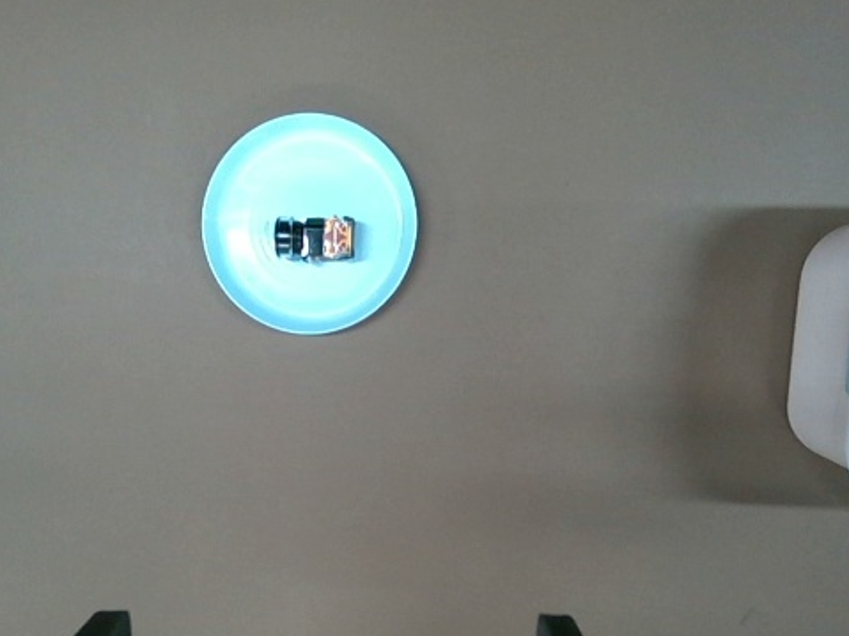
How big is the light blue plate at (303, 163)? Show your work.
True span ≈ 18.5 cm
Edge pixels: (310, 114), (310, 333)
Apparent span = 333 − 114 = 219 px
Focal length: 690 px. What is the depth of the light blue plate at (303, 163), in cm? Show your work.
Depth = focal length × true span / apparent span = 690 × 18.5 / 219 = 58.3 cm
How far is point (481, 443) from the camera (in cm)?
61.9
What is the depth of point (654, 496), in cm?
61.5
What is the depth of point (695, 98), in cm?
57.0
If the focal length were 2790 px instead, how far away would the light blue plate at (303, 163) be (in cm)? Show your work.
Depth = focal length × true span / apparent span = 2790 × 18.5 / 219 = 235.7 cm
